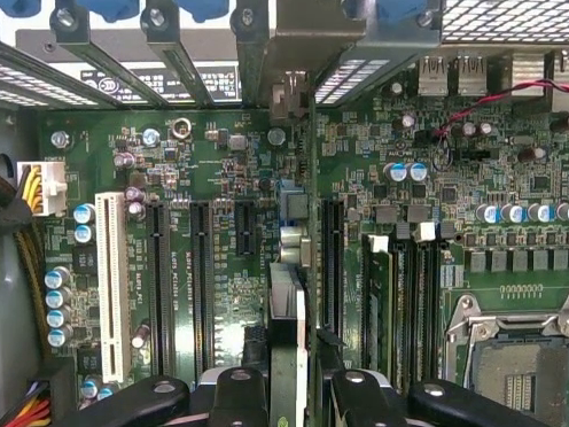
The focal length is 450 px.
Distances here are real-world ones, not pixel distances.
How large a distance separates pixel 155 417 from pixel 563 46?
0.643ft

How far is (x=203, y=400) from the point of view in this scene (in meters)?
0.100

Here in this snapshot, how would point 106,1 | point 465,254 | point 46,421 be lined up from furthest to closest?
1. point 465,254
2. point 46,421
3. point 106,1

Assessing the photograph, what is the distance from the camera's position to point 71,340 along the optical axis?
0.210 meters

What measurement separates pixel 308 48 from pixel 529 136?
15.9 centimetres

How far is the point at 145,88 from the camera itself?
0.163 m

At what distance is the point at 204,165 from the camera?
0.210 metres

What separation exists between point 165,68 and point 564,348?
0.229m

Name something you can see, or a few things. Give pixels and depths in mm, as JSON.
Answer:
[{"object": "gpu", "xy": [287, 380], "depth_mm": 134}, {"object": "empty CPU socket", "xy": [522, 360], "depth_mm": 229}]

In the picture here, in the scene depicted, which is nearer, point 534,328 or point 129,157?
point 129,157

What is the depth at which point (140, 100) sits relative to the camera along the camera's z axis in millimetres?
190

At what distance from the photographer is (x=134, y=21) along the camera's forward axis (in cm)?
9.7

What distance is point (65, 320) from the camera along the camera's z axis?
206 mm

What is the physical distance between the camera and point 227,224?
21.3cm

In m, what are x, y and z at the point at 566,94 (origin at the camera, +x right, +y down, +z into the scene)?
(0.117, -0.050, 0.189)

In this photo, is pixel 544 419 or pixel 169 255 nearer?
pixel 169 255

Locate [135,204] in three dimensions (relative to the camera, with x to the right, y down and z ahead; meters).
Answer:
(-0.067, -0.004, 0.200)

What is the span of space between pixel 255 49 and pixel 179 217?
0.118 meters
